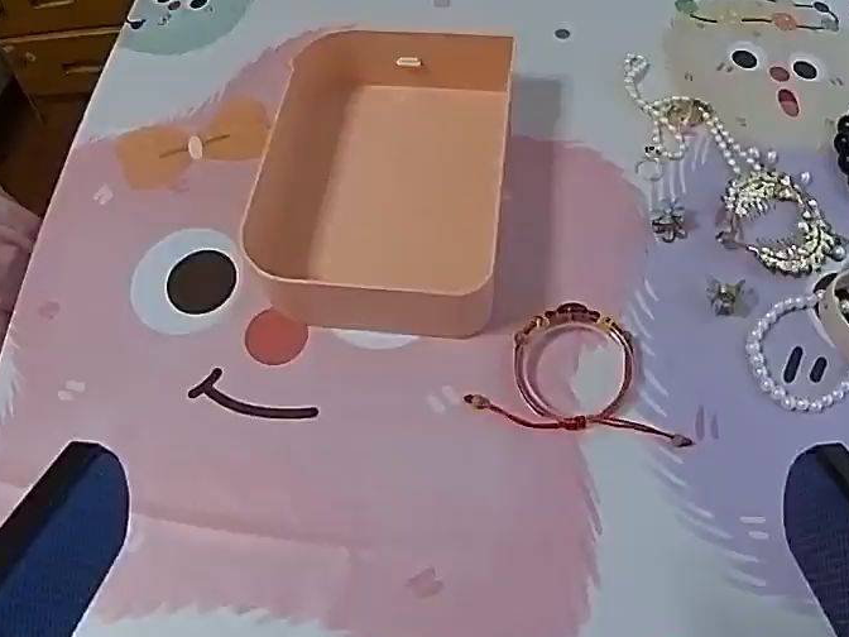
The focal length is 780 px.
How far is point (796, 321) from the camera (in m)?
0.39
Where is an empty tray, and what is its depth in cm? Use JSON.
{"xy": [375, 183], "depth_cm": 45.1}
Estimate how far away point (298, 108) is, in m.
0.45
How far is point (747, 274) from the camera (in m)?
0.41
